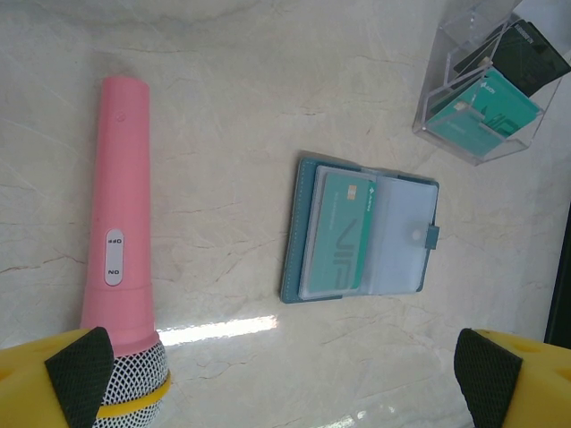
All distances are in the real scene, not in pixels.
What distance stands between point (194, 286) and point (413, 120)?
0.730 feet

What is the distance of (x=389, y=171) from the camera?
295 mm

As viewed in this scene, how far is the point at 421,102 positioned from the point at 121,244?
262 mm

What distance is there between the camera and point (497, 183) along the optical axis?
1.264 feet

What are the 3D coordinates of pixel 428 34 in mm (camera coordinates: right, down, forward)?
(120, -151, 295)

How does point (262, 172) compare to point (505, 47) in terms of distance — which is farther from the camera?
point (505, 47)

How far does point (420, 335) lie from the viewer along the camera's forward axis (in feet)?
1.152

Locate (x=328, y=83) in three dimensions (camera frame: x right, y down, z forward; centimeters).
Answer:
(3.0, -9.2, 24.9)

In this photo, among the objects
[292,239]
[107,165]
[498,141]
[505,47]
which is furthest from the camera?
[498,141]

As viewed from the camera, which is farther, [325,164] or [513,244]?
[513,244]

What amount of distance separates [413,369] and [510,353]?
319 millimetres

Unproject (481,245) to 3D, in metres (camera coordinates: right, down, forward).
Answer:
(0.215, 0.035, 0.387)

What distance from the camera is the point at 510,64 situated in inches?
10.96

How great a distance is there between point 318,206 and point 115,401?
0.161m

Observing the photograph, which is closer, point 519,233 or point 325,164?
point 325,164

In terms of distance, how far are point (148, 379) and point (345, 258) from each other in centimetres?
15.7

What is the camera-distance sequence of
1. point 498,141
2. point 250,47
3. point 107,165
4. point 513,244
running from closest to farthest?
point 107,165
point 250,47
point 498,141
point 513,244

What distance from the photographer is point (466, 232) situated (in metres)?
0.368

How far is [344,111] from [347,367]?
213 millimetres

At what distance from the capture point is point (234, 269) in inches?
9.11

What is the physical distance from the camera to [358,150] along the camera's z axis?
273 mm

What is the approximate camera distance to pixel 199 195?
0.211 metres

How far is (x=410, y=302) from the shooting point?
1.102ft
